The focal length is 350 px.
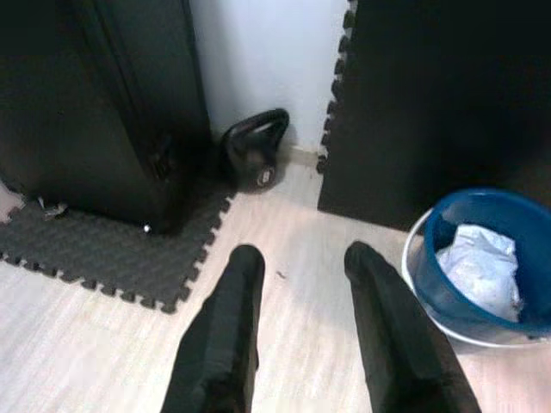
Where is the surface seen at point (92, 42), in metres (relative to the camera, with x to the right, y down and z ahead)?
(-0.278, -0.247, 0.514)

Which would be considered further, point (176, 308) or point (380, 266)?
point (176, 308)

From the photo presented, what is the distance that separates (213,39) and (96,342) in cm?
77.4

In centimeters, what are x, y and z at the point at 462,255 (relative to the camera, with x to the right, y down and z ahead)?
(39.6, 10.2, 74.0)

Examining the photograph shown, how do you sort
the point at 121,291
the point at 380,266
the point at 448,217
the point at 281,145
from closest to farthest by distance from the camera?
the point at 380,266
the point at 448,217
the point at 121,291
the point at 281,145

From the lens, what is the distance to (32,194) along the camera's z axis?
97.9 cm

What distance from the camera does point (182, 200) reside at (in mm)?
978

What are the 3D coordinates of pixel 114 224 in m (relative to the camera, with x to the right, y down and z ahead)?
(-0.450, 0.046, 0.954)

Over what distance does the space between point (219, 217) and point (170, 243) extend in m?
0.15

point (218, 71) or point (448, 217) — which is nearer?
point (448, 217)

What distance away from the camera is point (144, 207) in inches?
34.11

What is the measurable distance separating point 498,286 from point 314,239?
0.43 meters

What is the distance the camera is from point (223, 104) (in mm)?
987

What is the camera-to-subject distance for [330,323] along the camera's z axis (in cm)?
82.4

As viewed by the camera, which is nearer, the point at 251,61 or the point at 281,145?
the point at 251,61

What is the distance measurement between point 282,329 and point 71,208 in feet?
2.23

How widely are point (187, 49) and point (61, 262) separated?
0.62 meters

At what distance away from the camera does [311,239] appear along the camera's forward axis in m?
0.94

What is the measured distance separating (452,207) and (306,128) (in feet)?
1.44

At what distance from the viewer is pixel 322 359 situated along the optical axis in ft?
2.59

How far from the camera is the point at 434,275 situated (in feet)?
2.02

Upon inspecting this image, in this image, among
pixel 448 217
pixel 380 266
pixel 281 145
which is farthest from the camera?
pixel 281 145

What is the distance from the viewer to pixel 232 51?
33.70 inches
